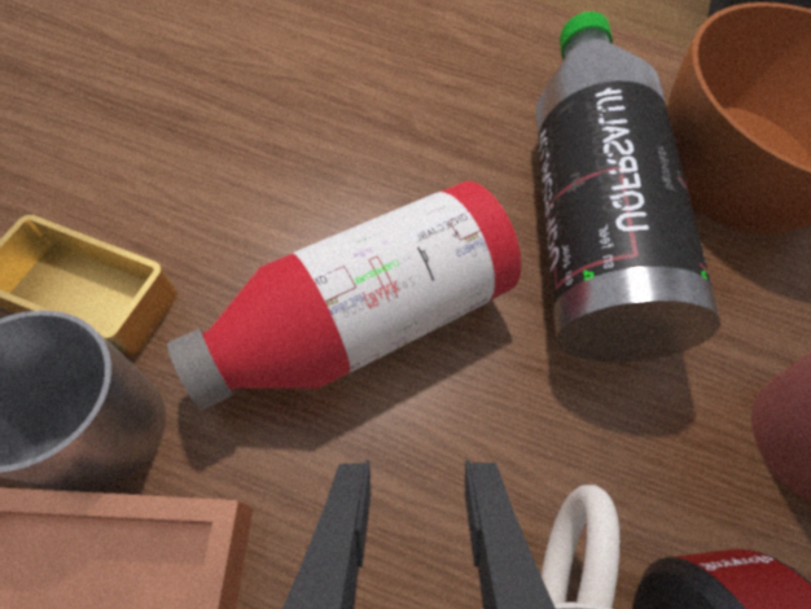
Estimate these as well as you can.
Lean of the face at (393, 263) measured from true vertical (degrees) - 77°
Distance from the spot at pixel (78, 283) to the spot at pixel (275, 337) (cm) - 12 cm
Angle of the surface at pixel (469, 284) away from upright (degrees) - 32°
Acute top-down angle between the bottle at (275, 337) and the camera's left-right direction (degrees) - 30°
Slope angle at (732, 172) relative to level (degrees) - 78°
